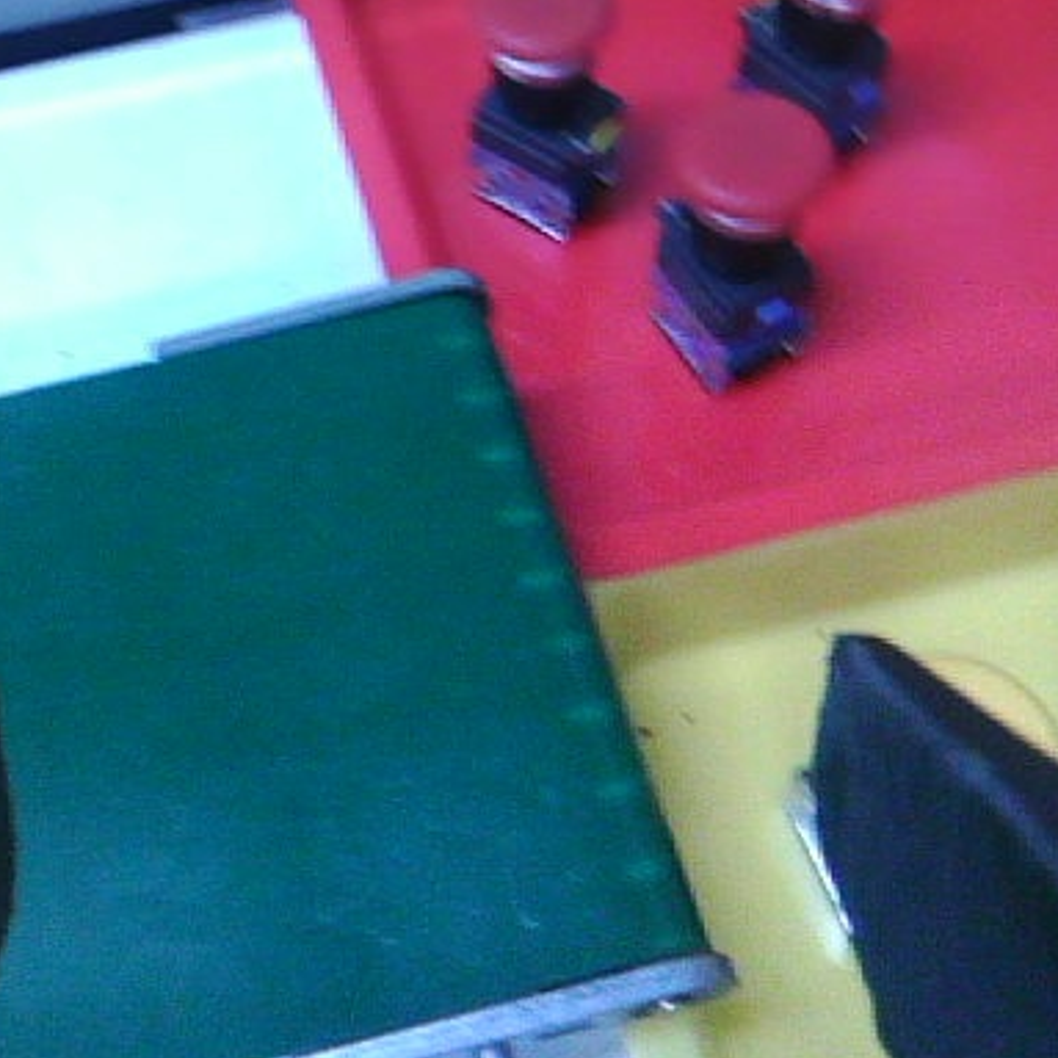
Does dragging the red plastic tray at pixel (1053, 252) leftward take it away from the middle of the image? no
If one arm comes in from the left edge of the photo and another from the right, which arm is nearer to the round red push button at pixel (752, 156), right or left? right
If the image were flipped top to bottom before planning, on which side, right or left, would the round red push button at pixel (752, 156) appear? right
